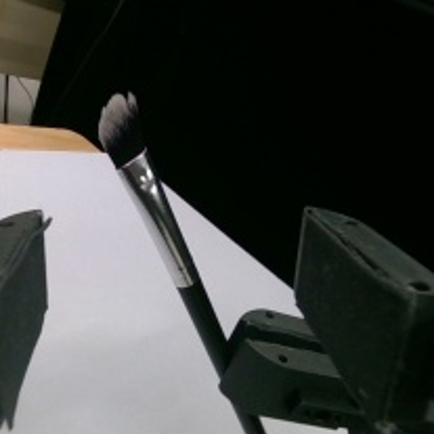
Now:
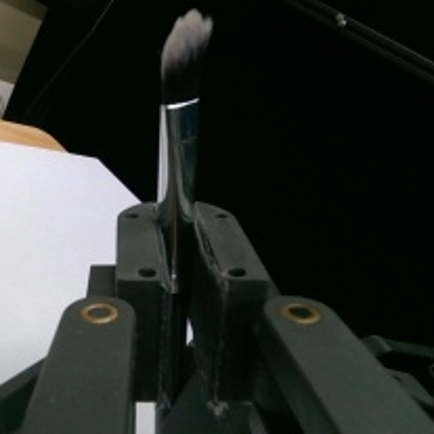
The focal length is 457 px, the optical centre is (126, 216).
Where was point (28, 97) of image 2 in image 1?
[54, 97]
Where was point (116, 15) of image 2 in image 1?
[135, 0]
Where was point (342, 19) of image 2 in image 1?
out of view
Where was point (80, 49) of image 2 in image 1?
[102, 39]
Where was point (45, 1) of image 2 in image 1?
out of view
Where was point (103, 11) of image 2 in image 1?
out of view
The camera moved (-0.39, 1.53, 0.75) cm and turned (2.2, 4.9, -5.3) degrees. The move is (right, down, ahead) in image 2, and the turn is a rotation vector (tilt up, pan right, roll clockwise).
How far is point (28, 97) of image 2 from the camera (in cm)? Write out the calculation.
In image 1: (54, 97)
Lens distortion: small
Without the rotation = (54, 97) rotated by (-2.2, -4.9, 5.3) degrees = (25, 106)
Parallax in y = 106 − 97 = 9 px, too small to triangulate
Depth by eye ≈ 144.6 cm
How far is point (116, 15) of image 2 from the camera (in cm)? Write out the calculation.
In image 1: (135, 0)
Lens distortion: small
Without the rotation = (135, 0) rotated by (-2.2, -4.9, 5.3) degrees = (115, 21)
Parallax in y = 21 − 15 = 6 px, too small to triangulate
Depth by eye ≈ 134.9 cm
